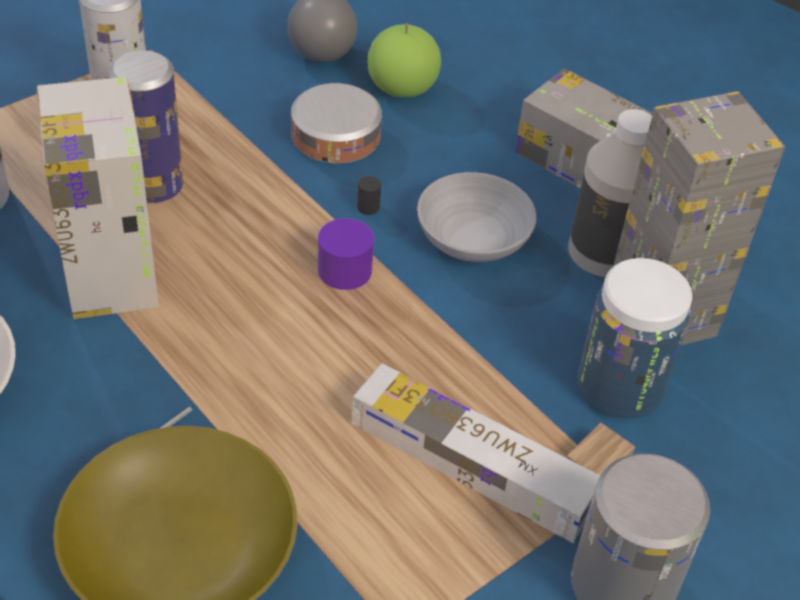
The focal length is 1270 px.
> Does the camera see the box located at (98,195) at a greater distance than the surface at (484,221)? Yes or no?
no
> Give me the range from the camera to the can located at (154,121).
1069 mm
> What's the distance to the surface at (239,437) from the camera position?
932 mm
> If you stretched a string from the box located at (98,195) straight to the can located at (154,121), how long would it be?
139 mm
